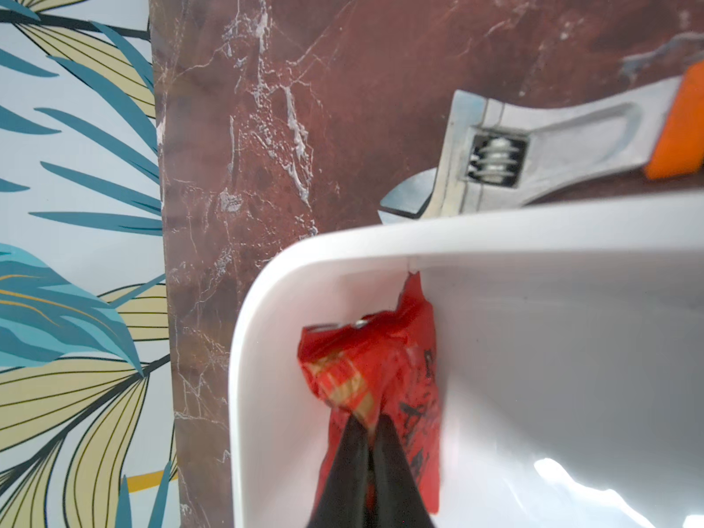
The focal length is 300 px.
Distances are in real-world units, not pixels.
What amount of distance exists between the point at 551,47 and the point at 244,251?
0.195 meters

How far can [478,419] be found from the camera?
110 mm

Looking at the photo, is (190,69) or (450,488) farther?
(190,69)

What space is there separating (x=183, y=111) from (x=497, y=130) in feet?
0.915

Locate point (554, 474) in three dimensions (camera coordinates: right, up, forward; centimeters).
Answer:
(6.6, -6.4, 9.4)

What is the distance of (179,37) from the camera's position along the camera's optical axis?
267mm

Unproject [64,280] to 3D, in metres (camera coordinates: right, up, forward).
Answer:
(-0.289, -0.015, 0.315)

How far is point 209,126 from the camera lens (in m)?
0.239

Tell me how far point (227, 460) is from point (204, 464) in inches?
1.96

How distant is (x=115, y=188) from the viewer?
13.64 inches

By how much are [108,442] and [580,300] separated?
1.483 feet

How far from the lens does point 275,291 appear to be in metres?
0.085

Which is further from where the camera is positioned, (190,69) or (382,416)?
(190,69)

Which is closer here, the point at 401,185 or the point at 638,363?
the point at 638,363

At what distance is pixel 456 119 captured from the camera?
0.321 feet

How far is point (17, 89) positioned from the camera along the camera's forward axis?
293mm

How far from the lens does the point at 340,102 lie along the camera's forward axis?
0.148 metres

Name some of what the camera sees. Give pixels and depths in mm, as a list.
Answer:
- crinkled red foil tea bag (364,366): 83 mm
